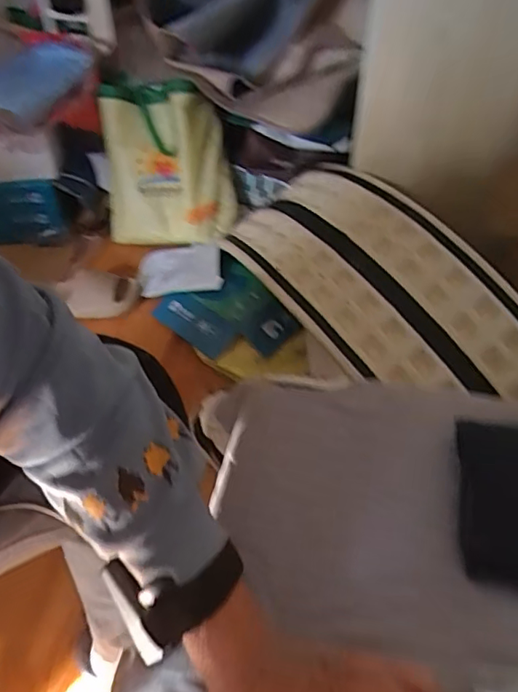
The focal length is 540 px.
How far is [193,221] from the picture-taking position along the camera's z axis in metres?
1.320

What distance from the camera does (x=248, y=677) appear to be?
12.19 inches

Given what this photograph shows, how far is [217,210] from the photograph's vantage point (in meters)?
1.297

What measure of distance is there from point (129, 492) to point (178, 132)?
44.84 inches

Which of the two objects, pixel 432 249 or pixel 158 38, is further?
pixel 158 38

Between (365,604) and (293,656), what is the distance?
0.063 m

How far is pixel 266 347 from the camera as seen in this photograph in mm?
1053

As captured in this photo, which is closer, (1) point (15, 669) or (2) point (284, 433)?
(2) point (284, 433)

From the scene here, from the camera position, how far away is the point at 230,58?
49.15 inches

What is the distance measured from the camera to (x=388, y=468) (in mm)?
439

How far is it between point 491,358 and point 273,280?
1.241ft

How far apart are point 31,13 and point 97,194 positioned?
19.97 inches

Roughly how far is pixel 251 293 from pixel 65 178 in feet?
1.937

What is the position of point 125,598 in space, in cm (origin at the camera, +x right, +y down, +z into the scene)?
(-8.7, 16.4, 35.2)

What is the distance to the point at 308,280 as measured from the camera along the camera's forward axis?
3.005 ft

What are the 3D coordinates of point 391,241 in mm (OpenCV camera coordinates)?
(215, -169, 876)

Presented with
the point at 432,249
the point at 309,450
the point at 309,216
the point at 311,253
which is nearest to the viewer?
the point at 309,450

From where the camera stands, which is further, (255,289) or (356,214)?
(255,289)

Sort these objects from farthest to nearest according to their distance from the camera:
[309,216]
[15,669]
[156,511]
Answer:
[309,216] → [15,669] → [156,511]

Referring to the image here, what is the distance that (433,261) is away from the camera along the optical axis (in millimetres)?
843

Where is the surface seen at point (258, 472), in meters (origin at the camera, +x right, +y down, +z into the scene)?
(0.000, 0.105, 0.451)

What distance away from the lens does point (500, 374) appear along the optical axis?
2.643ft

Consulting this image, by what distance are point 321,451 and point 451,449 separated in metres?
0.106
